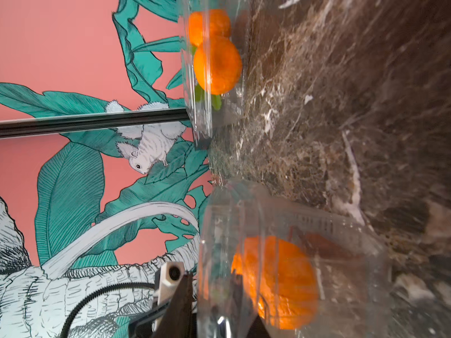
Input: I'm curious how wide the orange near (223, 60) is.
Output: approx. 60 millimetres
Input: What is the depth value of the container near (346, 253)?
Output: approx. 127 millimetres
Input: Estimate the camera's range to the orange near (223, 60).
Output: approx. 228 millimetres
